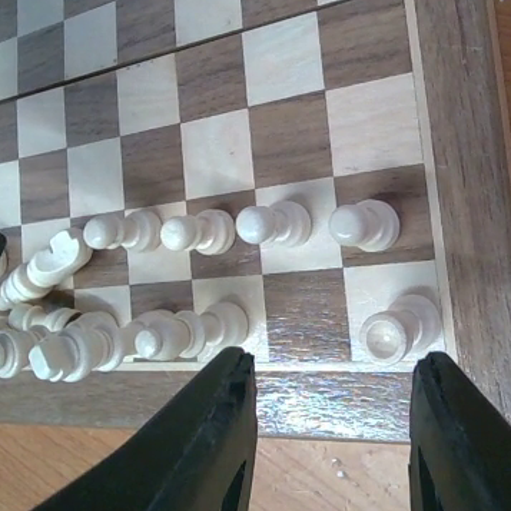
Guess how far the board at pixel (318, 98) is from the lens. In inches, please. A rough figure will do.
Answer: 7 inches
